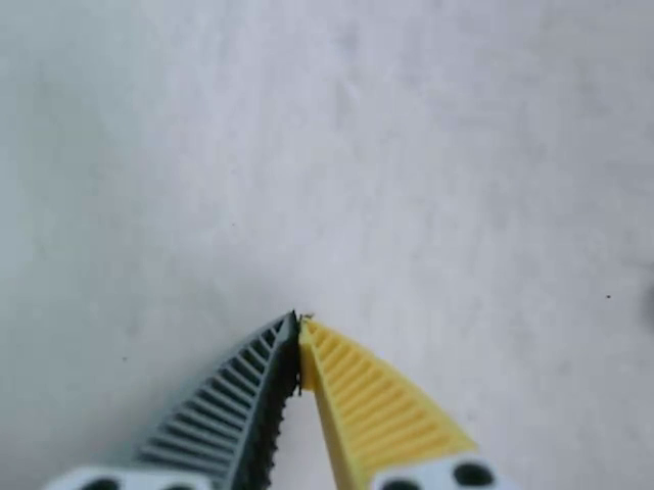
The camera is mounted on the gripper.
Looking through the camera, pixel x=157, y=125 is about 155 millimetres away.
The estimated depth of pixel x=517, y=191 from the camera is 149 millimetres.
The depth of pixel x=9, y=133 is 154 millimetres.
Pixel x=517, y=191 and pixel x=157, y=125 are 120 millimetres apart.
